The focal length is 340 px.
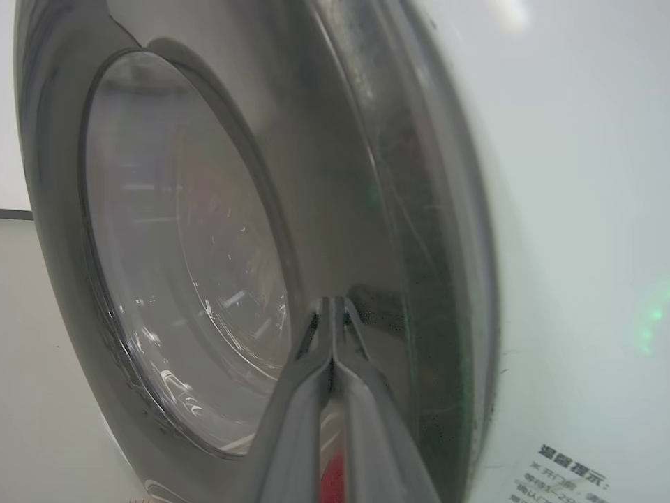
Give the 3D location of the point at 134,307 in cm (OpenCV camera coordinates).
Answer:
(-19.9, 5.5, 32.7)

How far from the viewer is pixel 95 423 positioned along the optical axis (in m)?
0.635

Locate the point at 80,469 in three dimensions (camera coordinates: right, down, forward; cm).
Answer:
(-44.2, 38.0, 55.4)

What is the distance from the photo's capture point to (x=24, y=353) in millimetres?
751

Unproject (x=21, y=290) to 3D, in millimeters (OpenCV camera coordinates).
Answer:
(-928, 117, 939)

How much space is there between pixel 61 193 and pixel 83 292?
0.341 feet

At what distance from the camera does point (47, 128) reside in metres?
0.247

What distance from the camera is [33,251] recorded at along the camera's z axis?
3.663 feet

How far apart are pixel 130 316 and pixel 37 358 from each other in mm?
677

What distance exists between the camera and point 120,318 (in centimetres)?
32.9

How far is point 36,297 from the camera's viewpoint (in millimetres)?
930

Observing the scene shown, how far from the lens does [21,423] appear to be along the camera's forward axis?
605 mm

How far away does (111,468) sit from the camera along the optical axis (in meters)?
0.568

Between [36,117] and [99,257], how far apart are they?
5.17 inches

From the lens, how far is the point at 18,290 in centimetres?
93.6
